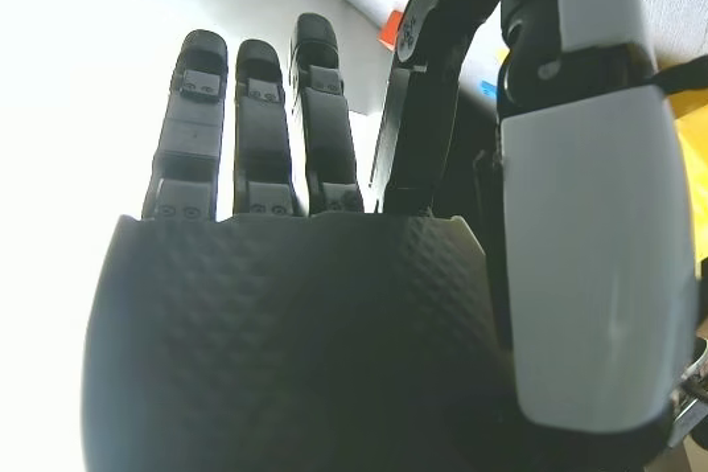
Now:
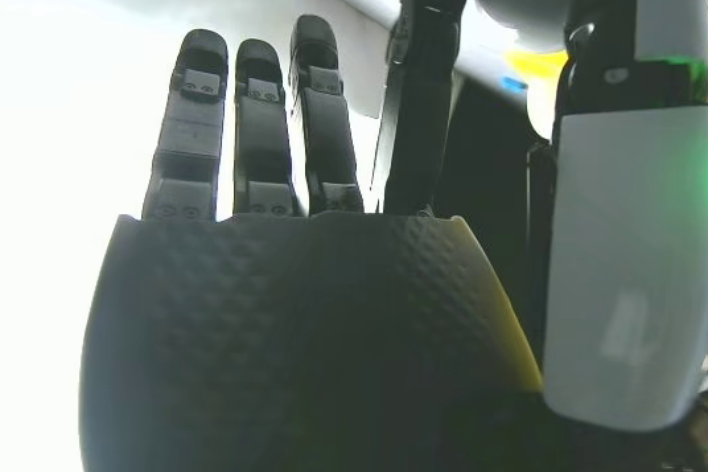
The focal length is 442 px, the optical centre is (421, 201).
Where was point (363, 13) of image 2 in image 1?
[349, 3]
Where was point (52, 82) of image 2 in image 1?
[15, 36]
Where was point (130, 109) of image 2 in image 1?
[98, 73]
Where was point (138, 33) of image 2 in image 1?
out of view
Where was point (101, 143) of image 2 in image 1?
[63, 107]
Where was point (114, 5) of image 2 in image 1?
out of view
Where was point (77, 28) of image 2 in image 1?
out of view
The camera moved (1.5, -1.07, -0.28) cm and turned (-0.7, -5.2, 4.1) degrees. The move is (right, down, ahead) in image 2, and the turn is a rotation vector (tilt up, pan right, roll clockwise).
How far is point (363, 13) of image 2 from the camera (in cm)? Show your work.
Match in image 1: (349, 3)
Lens distortion: small
With the camera's turn undone = (349, 3) rotated by (0.7, 5.2, -4.1) degrees = (375, 3)
Disparity in x = 375 - 363 = 12 px
Pixels from centre = 375 - 421 = -46 px
Depth = (focal length * move right - pixels from centre * move ahead) / disparity = (442 * 1.5 - (-46) * (-0.28)) / 12 = (663 - 12.88) / 12 = 650.12 / 12 = 54.2 cm
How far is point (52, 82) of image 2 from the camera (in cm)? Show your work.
Match in image 1: (15, 36)
Lens distortion: too large to triangulate
Depth: about 32.9 cm
